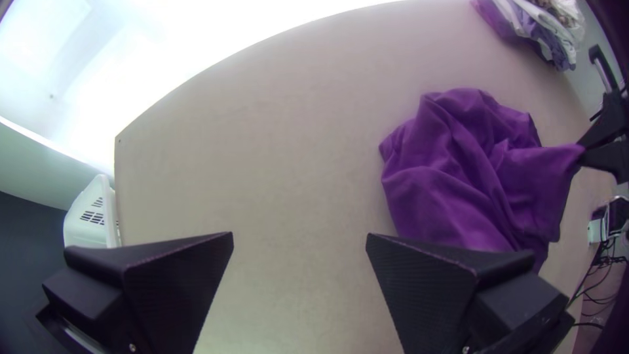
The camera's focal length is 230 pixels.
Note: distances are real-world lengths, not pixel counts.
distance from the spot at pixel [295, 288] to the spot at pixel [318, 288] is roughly 2.8 centimeters
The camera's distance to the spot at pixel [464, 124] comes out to 19.7 centimeters.
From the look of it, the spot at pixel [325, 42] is 34.2 centimeters from the camera.
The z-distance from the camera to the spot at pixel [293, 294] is 25.6 centimeters.
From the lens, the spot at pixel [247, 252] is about 28.0 centimeters away.
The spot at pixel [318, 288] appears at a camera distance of 25.3 centimeters.
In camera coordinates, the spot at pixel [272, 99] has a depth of 32.9 centimeters.
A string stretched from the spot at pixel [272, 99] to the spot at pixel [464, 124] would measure 26.9 centimeters.
